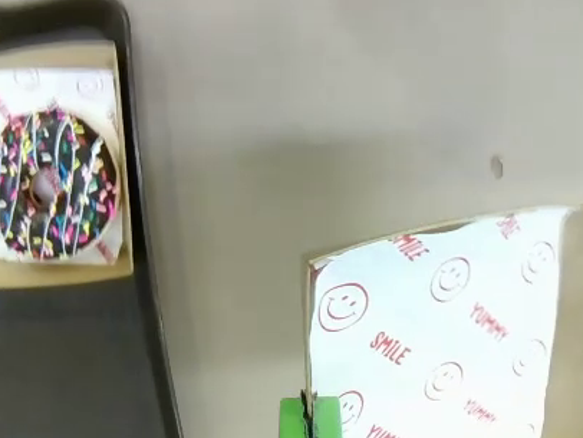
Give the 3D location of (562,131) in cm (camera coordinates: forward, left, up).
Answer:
(36.8, -21.1, 7.3)

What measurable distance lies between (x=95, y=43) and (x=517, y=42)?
0.301 meters

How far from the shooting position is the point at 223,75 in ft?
1.105

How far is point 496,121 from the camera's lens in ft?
1.184

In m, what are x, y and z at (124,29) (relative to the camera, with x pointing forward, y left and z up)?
(0.299, 0.103, 0.119)

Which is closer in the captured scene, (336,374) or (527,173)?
(336,374)

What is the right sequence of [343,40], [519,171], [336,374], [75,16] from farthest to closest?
[519,171] > [343,40] > [75,16] > [336,374]

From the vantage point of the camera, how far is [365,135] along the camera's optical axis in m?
0.353

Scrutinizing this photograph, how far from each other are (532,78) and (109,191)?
0.310 m

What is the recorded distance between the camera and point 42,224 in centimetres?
29.4

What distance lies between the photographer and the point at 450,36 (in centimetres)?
34.7

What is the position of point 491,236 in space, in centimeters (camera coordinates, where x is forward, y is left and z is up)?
(18.2, -7.4, -0.5)

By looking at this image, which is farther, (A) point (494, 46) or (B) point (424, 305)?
(A) point (494, 46)

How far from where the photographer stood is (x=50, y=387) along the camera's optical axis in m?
0.359

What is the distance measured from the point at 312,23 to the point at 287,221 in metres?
0.137

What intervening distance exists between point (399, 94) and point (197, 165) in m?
0.147

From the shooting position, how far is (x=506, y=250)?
18.5 centimetres

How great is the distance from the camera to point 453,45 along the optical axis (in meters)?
0.348

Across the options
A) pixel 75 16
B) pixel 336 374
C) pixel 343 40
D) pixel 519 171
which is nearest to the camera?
pixel 336 374

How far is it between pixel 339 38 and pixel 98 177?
0.182 m

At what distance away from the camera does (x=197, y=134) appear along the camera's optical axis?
1.122 feet

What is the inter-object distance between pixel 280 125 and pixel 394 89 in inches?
3.25

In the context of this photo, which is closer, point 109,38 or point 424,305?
point 424,305
